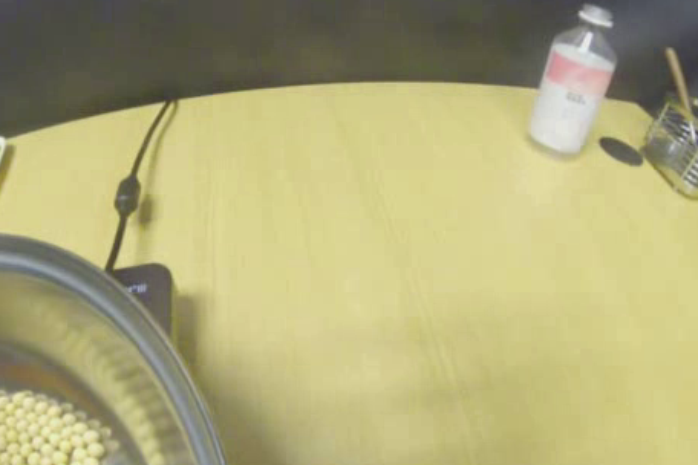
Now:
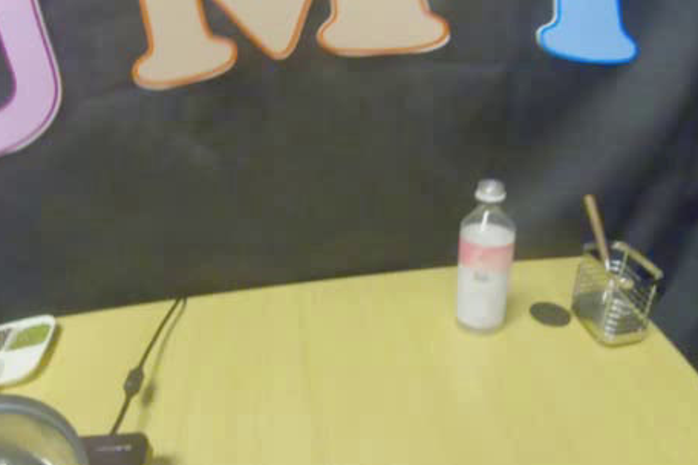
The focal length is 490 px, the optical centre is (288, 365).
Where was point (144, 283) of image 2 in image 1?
[131, 91]
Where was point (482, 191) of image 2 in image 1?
[588, 14]
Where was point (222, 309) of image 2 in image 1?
[230, 109]
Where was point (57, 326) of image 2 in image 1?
[8, 147]
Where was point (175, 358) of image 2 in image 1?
[175, 165]
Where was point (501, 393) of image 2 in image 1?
[593, 235]
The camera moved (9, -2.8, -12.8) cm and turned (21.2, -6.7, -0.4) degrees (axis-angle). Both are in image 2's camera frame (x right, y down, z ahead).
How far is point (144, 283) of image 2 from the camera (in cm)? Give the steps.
In image 1: (131, 91)
Lens distortion: too large to triangulate
Depth: about 67.7 cm
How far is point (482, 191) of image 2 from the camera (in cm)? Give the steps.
In image 1: (588, 14)
Lens distortion: too large to triangulate
Depth: about 46.0 cm
